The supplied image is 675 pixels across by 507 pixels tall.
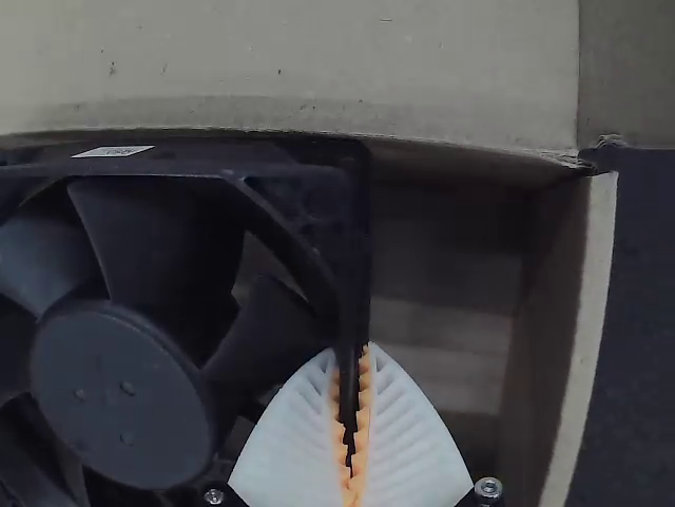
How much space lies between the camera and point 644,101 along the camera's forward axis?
0.172 m

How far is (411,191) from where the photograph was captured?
196 millimetres

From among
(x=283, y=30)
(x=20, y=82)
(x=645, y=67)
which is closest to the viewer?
(x=645, y=67)

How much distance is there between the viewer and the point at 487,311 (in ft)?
0.640

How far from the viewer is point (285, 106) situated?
0.200 meters

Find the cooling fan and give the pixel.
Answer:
[115,390]

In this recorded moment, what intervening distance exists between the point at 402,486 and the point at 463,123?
0.410 ft

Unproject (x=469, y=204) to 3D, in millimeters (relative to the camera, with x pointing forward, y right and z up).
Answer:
(192, 42, 21)

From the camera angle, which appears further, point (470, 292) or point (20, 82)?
point (20, 82)

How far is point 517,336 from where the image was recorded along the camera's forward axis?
19.3 cm

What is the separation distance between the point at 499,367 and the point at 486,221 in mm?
51

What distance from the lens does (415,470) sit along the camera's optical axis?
110 mm

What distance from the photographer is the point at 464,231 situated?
0.194 metres

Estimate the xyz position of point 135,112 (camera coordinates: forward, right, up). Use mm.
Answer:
(213, -84, 62)

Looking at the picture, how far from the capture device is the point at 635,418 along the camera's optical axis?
7.39 inches

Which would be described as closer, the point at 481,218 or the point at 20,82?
the point at 481,218
